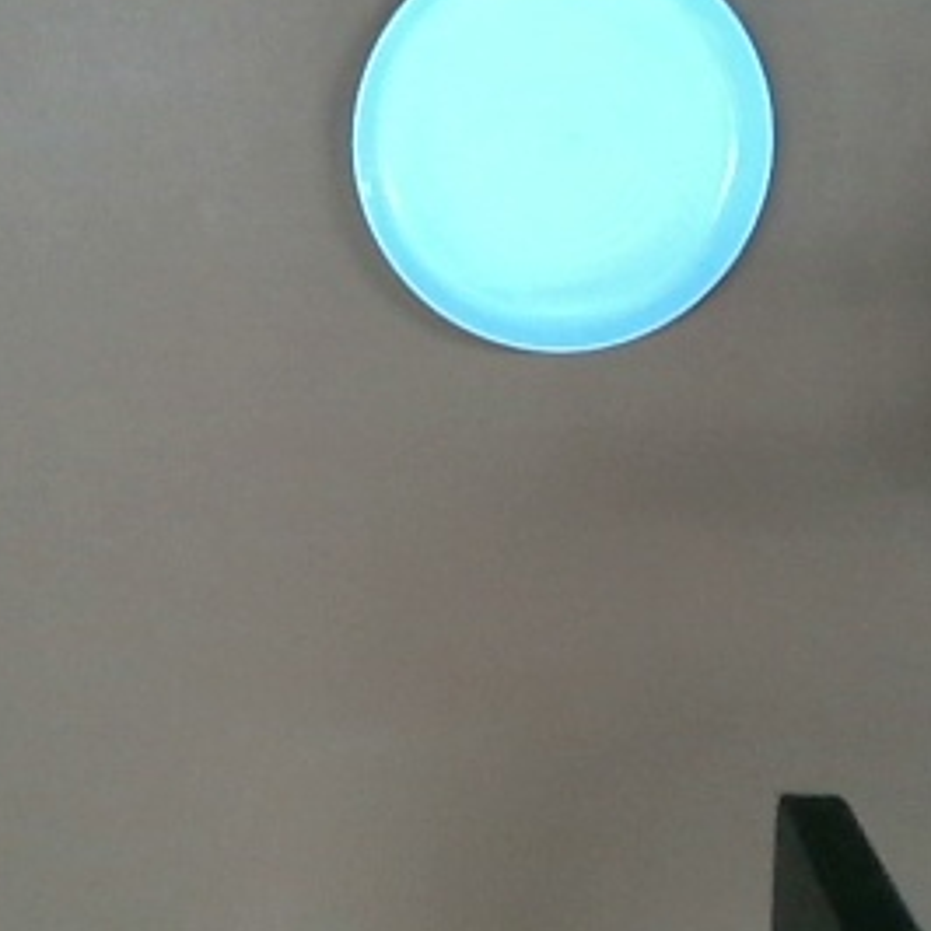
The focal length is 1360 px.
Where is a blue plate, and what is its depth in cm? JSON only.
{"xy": [561, 106], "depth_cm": 60.9}
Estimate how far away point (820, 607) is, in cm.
65.6
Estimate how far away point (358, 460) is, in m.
0.638
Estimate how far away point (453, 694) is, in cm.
65.7
